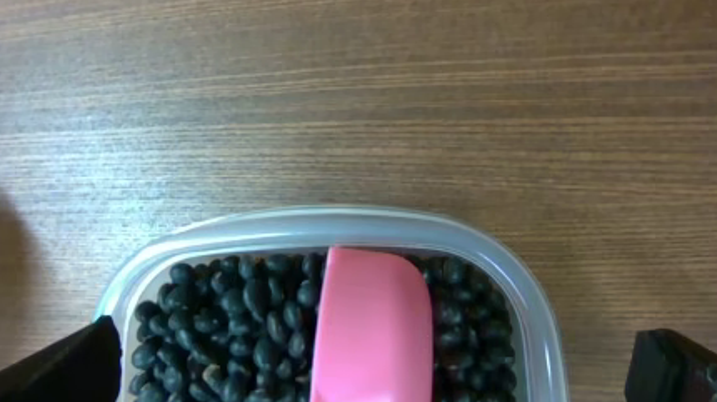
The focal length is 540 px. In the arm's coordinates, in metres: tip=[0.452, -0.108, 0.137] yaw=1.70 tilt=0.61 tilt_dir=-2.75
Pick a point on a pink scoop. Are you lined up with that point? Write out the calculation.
Pink scoop: pixel (372, 376)
Where the gripper would land if lowered straight down: (426, 305)
Gap right in the image ≈ -0.014 m
Gap up in the image ≈ -0.018 m
Image right, in the arm's axes = (cos(yaw), sin(yaw)) = (cos(1.70), sin(1.70)) = (-0.129, 0.992)
Image up, in the arm's axes = (-sin(yaw), cos(yaw)) = (-0.992, -0.129)
Move = gap right × image right + gap up × image up = -0.014 × (-0.129, 0.992) + (-0.018) × (-0.992, -0.129) = (0.020, -0.012) m
Goal = tip + move = (0.452, -0.108) + (0.020, -0.012) = (0.472, -0.120) m
Length of the move = √(0.020² + (-0.012)²) = 0.023 m
Lined up (within 0.02 m)? 0.023 ≥ 0.02, so no
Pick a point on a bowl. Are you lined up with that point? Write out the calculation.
Bowl: pixel (297, 229)
Where the gripper would land if lowered straight down: (426, 305)
Gap right in the image ≈ -0.043 m
Gap up in the image ≈ 0.024 m
Image right, in the arm's axes = (cos(yaw), sin(yaw)) = (cos(1.70), sin(1.70)) = (-0.129, 0.992)
Image up, in the arm's axes = (-sin(yaw), cos(yaw)) = (-0.992, -0.129)
Move = gap right × image right + gap up × image up = -0.043 × (-0.129, 0.992) + 0.024 × (-0.992, -0.129) = (-0.018, -0.046) m
Goal = tip + move = (0.452, -0.108) + (-0.018, -0.046) = (0.434, -0.154) m
Length of the move = √((-0.018)² + (-0.046)²) = 0.049 m
Lined up (within 0.02 m)? 0.049 ≥ 0.02, so no
